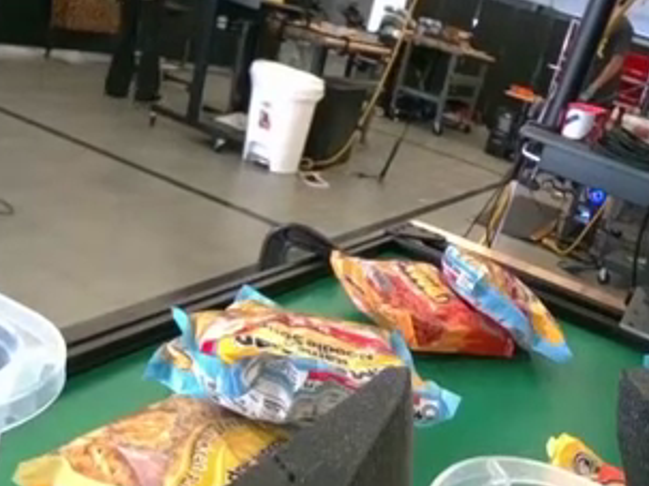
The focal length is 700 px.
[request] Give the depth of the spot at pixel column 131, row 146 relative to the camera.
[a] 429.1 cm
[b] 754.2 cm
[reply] a
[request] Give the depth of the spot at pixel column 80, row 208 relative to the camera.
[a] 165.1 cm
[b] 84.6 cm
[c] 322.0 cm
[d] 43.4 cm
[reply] c
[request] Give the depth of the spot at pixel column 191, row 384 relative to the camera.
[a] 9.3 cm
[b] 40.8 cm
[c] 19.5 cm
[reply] b
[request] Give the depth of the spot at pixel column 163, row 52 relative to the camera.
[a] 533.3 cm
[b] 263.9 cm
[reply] a
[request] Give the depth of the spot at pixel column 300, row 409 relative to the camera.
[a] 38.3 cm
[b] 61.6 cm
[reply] a
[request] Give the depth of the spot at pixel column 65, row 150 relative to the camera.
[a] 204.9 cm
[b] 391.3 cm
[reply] b
